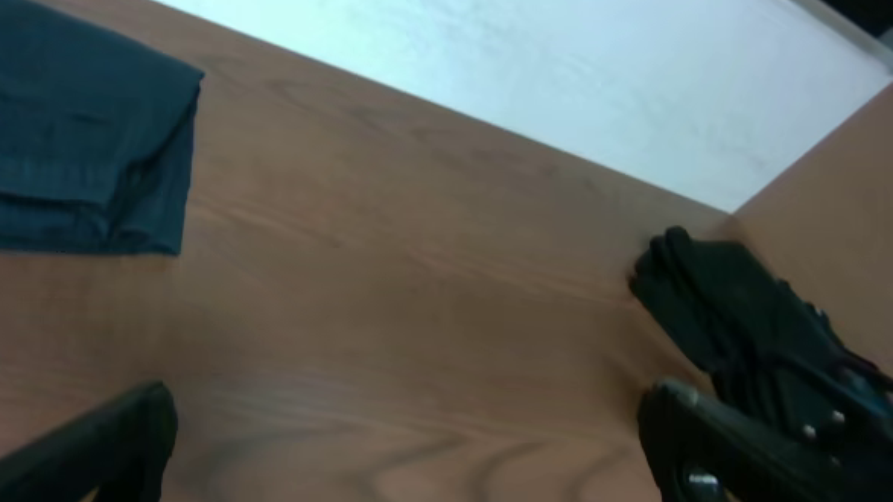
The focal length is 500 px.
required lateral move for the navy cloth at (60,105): left
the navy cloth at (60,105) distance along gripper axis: 32.6 cm
